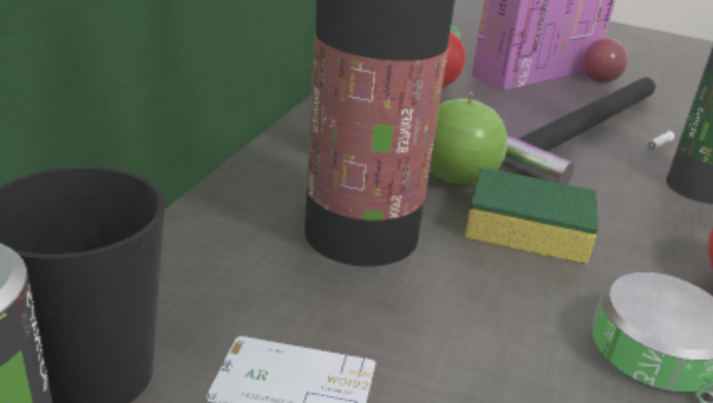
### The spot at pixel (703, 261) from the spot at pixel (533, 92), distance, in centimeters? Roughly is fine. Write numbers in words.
Thirty-five centimetres.

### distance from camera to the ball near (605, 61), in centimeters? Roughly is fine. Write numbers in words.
Eighty-six centimetres.

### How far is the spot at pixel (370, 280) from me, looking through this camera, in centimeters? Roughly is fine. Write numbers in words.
Fifty centimetres.

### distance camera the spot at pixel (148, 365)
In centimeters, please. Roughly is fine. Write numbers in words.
Thirty-nine centimetres.

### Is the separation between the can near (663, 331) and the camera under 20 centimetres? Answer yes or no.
No.

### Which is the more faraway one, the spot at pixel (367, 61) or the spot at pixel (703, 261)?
The spot at pixel (703, 261).

